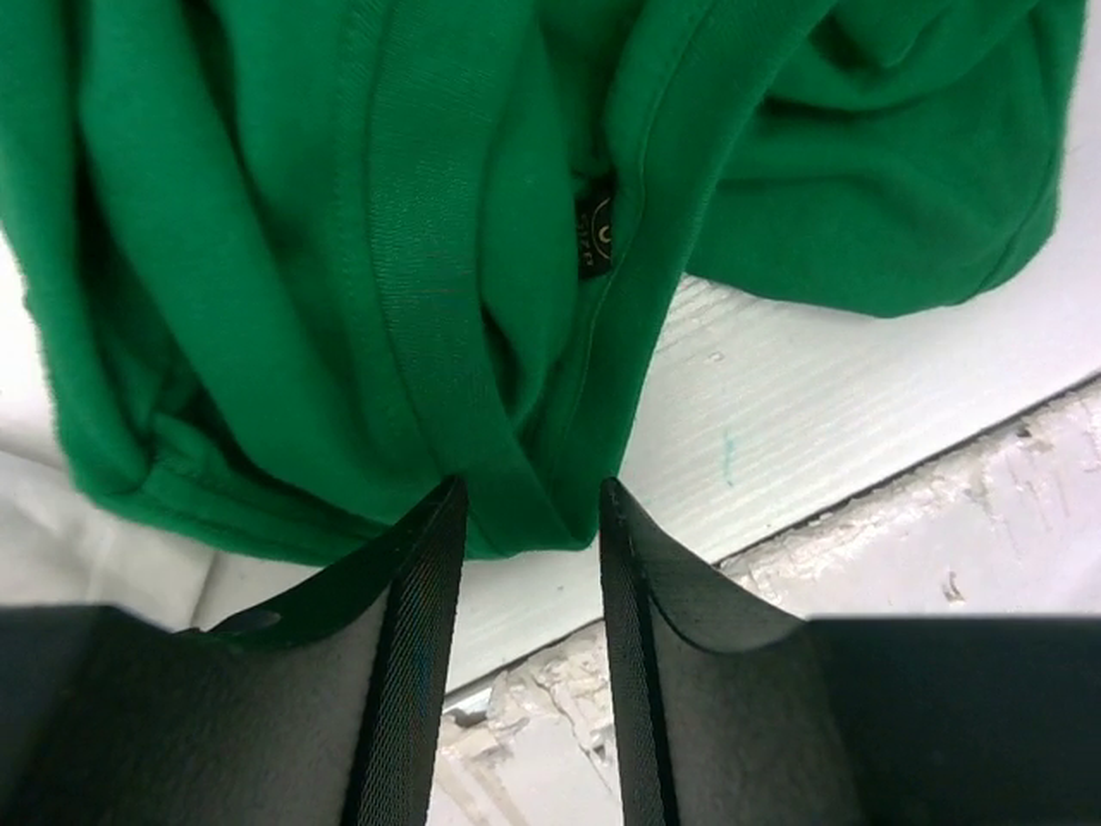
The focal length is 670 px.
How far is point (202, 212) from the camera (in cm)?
9.9
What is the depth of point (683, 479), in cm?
18.7
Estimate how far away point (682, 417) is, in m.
0.182
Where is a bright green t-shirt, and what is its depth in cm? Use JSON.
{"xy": [353, 250], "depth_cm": 10.7}
